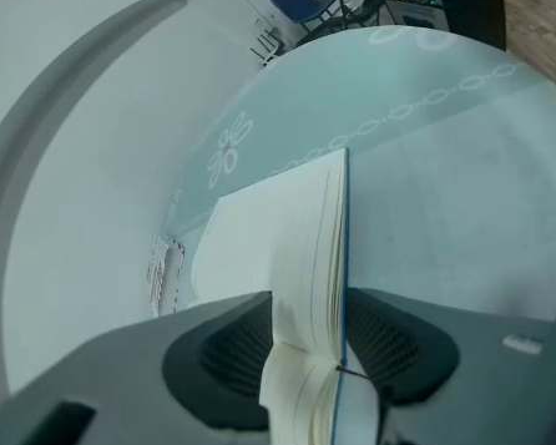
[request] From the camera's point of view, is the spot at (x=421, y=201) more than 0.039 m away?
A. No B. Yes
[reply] B. Yes
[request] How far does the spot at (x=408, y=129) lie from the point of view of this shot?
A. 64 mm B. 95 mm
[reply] B. 95 mm
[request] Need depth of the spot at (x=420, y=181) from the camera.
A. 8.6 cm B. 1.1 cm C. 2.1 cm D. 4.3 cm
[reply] A. 8.6 cm
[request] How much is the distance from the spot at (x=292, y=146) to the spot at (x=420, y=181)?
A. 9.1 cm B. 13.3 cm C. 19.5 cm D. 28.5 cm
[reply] B. 13.3 cm
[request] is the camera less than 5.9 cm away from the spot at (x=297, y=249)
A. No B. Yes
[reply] A. No
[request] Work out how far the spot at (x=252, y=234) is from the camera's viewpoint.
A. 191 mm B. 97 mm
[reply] A. 191 mm
